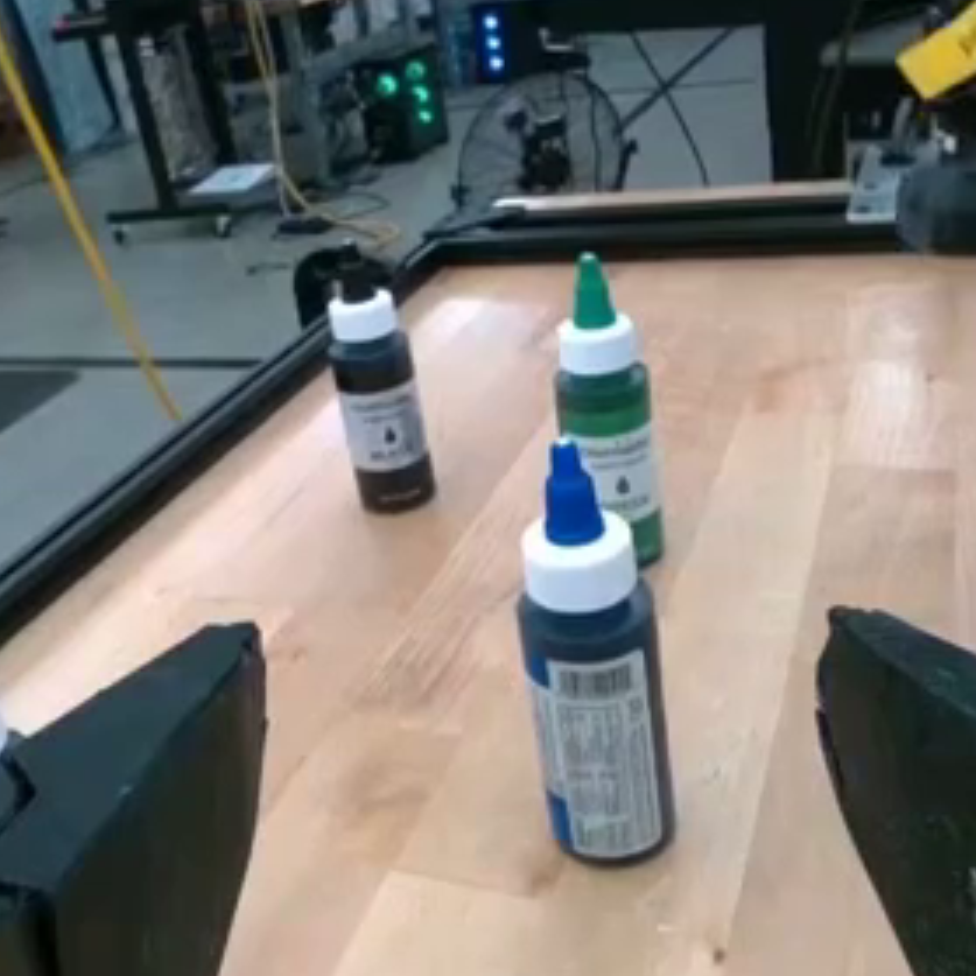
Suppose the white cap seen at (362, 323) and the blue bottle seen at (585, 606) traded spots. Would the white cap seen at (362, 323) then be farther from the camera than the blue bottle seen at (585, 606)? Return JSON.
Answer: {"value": "no"}
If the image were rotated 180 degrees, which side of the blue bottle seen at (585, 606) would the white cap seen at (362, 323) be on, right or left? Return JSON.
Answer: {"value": "right"}
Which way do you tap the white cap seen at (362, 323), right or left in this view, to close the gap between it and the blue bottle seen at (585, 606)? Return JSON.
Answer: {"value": "right"}
